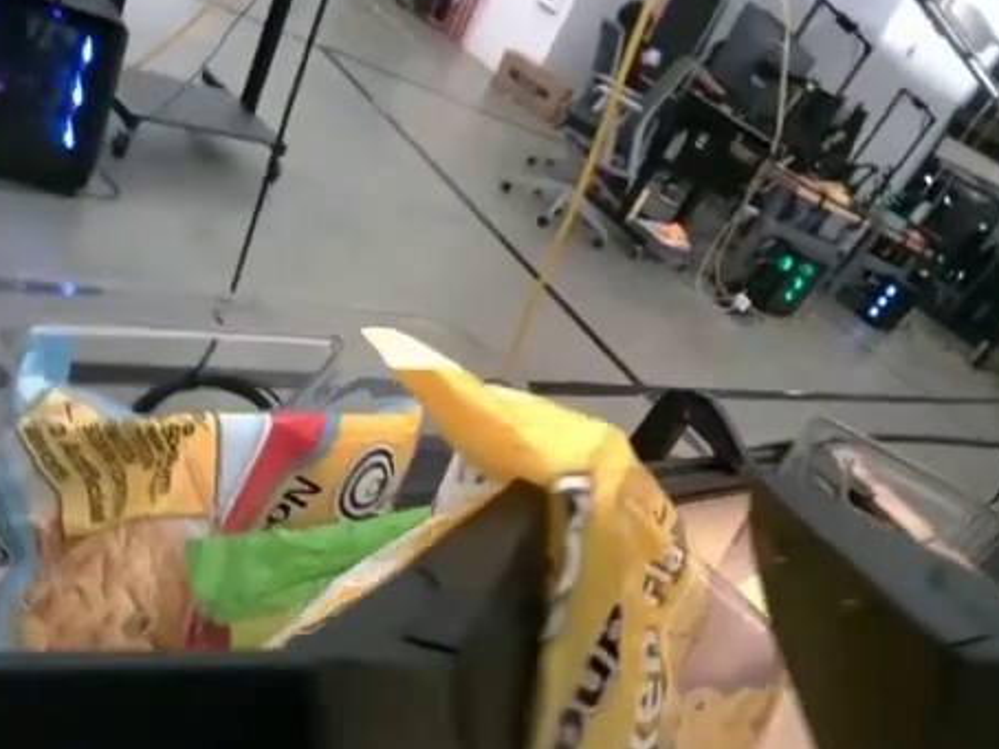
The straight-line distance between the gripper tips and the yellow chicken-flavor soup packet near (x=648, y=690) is 3 cm.
